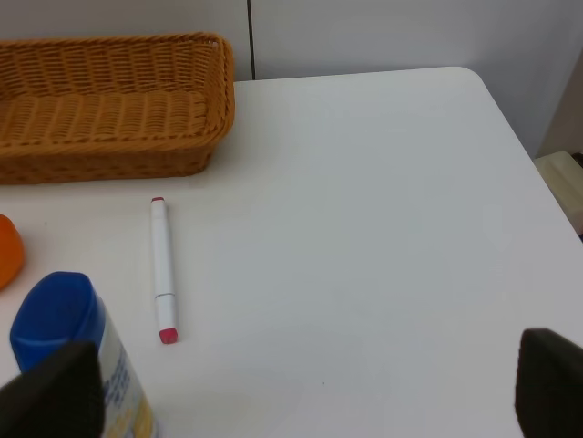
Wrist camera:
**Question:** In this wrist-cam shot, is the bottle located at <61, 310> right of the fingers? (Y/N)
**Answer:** N.

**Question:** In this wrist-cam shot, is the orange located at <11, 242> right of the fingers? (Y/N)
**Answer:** N.

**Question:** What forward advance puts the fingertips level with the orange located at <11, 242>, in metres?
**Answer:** Looks like 0.310 metres.

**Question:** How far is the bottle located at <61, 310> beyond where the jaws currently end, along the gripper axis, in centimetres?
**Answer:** Roughly 12.0 centimetres ahead of the tips.

